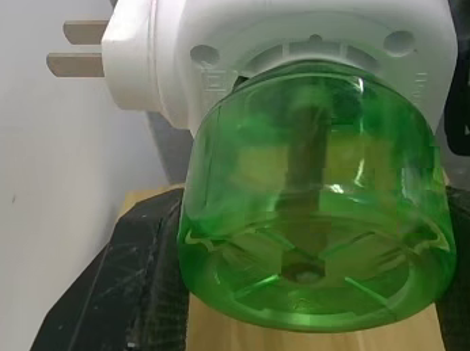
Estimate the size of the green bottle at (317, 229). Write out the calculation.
Actual size ≈ 4.2 cm
Edges: (317, 61), (317, 331)
Size in pixels = 331 − 61 = 270 px
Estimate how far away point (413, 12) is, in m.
0.088
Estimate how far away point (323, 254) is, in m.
0.075
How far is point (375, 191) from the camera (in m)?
0.070
